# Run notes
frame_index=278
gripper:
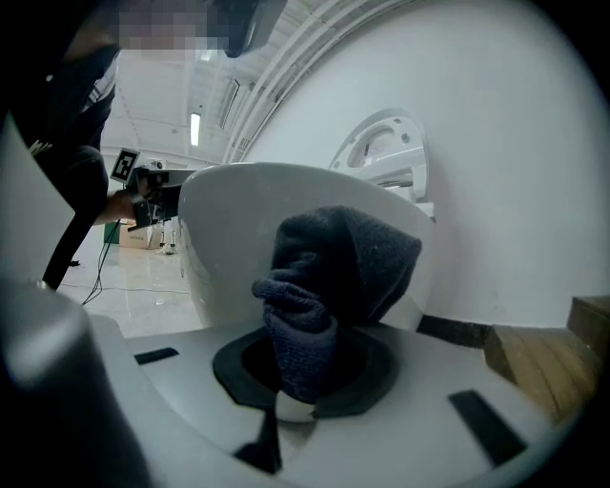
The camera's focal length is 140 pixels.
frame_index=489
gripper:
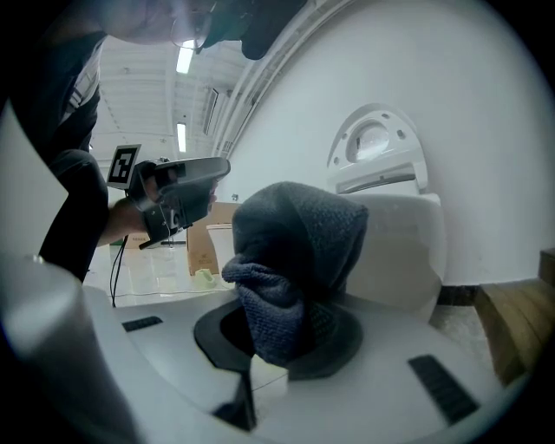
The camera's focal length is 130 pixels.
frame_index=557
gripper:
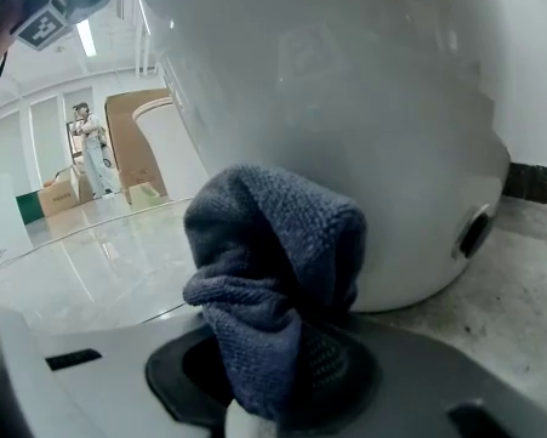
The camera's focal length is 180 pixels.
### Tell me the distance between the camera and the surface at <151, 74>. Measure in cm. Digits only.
260.1

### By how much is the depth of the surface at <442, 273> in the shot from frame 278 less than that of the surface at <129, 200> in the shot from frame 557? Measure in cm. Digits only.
38.8

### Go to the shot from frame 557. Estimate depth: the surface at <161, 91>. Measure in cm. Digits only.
76.6

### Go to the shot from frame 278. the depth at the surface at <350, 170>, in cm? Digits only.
48.1

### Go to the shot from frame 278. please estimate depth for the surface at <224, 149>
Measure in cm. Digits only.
276.2

